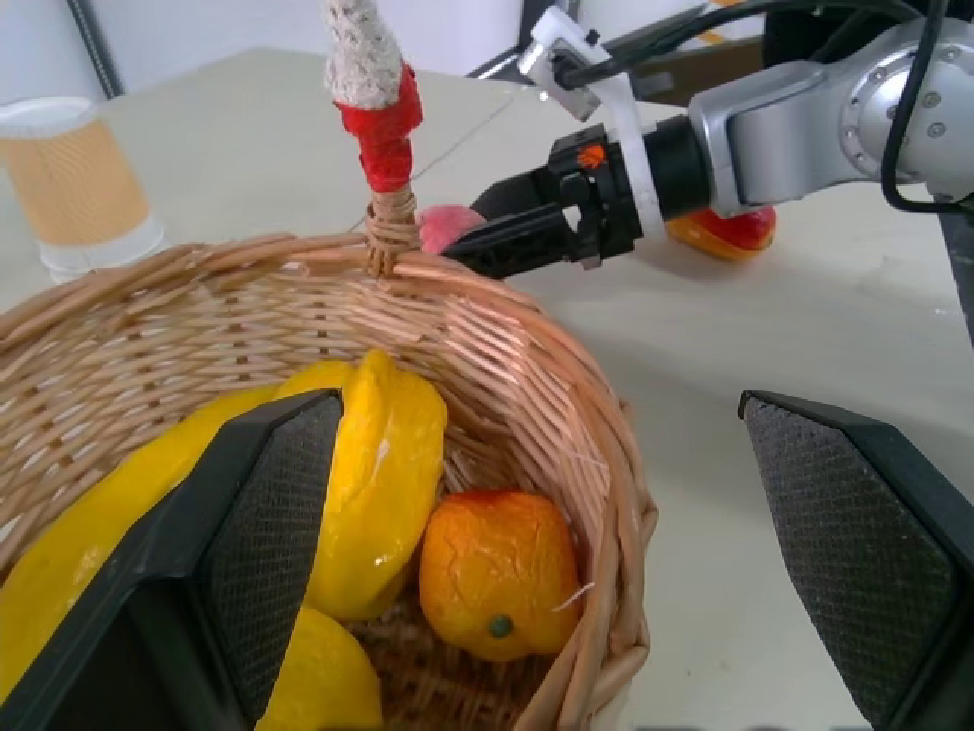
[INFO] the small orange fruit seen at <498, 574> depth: 17.1 cm.
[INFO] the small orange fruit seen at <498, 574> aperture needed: 4.7 cm.
